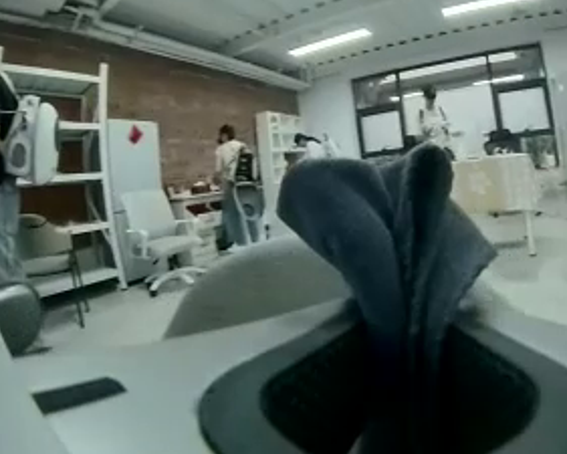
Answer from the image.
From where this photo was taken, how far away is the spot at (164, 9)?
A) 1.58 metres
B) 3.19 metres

B) 3.19 metres

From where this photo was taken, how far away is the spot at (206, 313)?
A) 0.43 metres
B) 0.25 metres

B) 0.25 metres

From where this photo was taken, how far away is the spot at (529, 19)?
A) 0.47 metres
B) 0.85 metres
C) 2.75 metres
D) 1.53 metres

C) 2.75 metres

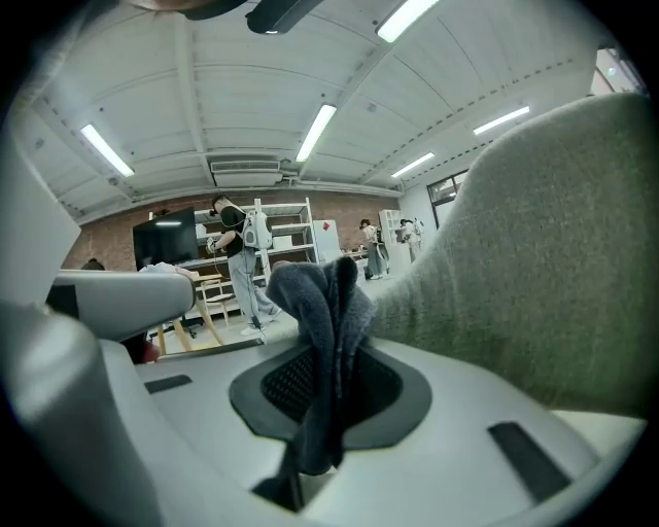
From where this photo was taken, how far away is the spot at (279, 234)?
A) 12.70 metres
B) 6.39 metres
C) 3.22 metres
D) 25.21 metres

C) 3.22 metres

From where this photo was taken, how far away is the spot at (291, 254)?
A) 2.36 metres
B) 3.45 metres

B) 3.45 metres

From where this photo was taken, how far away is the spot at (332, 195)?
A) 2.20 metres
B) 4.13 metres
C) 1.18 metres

B) 4.13 metres

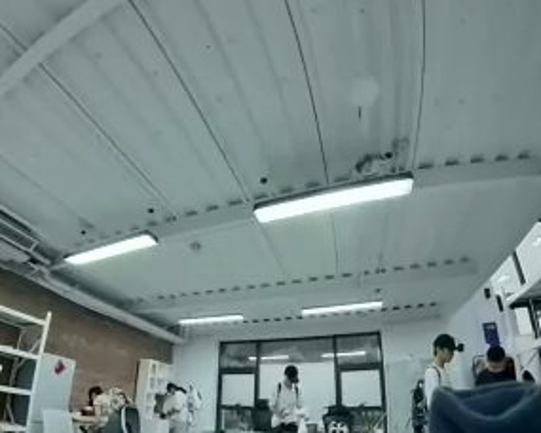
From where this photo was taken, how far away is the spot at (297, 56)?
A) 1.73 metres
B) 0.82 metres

A) 1.73 metres

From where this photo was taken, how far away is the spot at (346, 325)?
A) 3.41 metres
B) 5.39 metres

B) 5.39 metres

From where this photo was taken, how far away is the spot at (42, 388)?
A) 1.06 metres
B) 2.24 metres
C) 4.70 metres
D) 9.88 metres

B) 2.24 metres

